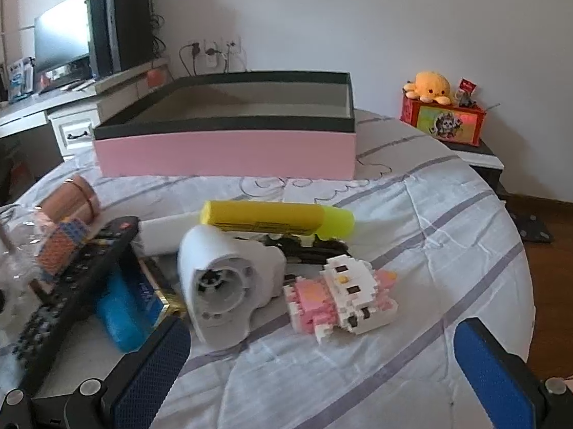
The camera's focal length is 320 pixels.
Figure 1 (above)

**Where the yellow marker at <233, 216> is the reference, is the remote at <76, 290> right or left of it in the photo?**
Left.

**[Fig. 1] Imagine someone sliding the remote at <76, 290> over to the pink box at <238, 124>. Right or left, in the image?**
Right.

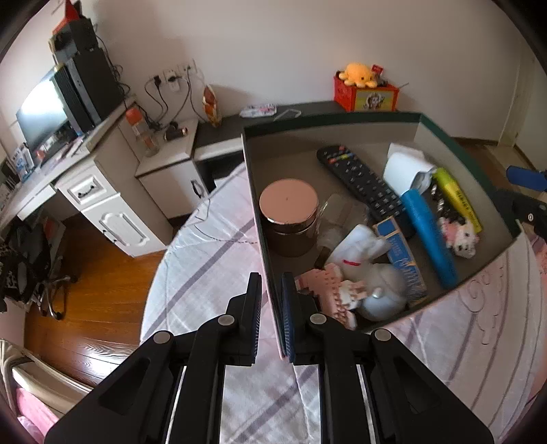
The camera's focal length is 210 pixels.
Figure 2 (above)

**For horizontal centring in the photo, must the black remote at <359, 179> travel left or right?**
Left.

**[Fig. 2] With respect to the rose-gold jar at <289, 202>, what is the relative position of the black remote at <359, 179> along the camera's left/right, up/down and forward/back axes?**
Right 82 mm; up 32 mm; forward 54 mm.

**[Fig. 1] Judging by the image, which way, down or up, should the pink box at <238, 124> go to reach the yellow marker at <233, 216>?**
Down.

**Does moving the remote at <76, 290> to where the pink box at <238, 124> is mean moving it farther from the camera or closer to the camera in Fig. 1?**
Farther.

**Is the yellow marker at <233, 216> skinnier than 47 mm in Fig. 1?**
Yes.

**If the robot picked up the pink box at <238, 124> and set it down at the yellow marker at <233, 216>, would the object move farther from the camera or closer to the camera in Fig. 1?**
Closer.

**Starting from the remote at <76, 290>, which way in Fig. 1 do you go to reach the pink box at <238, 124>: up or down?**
Up.

